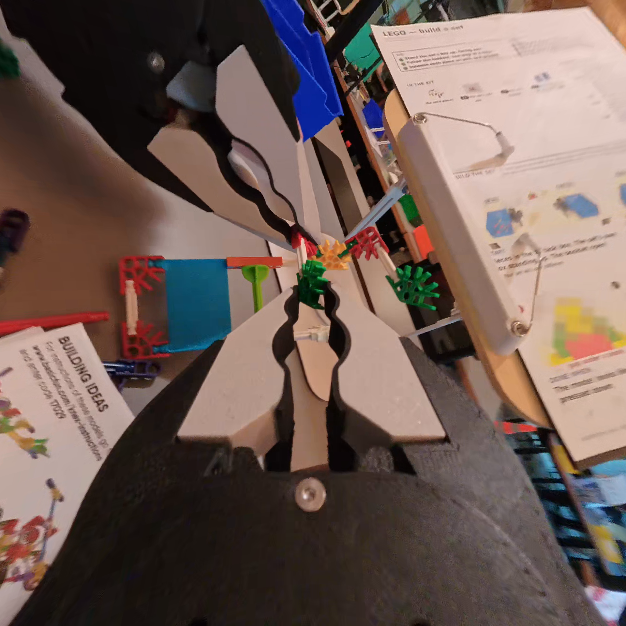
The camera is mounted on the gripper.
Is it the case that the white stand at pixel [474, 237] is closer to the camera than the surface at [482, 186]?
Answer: yes
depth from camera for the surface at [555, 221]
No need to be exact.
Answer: It's roughly 0.23 meters from the lens.
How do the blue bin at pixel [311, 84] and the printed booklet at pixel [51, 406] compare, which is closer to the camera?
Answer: I'd say the printed booklet.
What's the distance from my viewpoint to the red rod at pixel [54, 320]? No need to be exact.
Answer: Somewhere near 0.13 meters.
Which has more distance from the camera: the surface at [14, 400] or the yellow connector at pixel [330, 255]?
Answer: My answer is the yellow connector at pixel [330, 255].
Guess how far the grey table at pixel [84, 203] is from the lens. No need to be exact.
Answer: Roughly 0.17 meters from the viewpoint.
